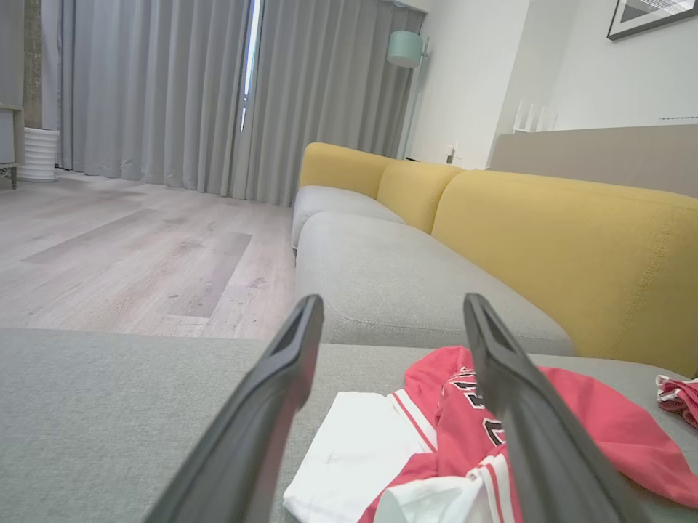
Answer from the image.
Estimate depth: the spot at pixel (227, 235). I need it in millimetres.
2190 mm
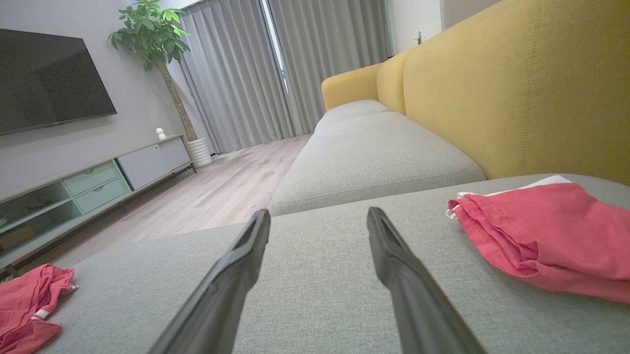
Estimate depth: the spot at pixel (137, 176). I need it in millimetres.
2168 mm
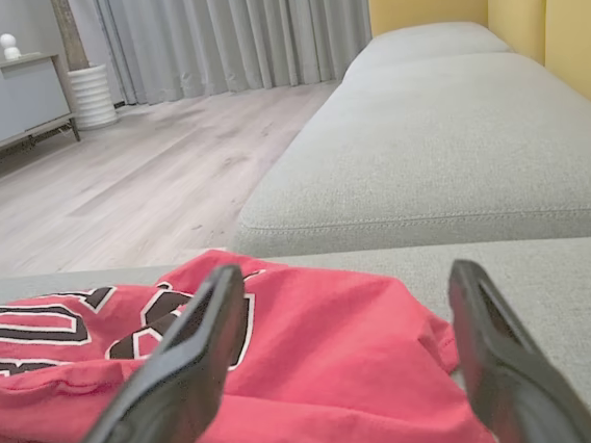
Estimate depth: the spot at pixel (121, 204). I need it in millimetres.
1856 mm
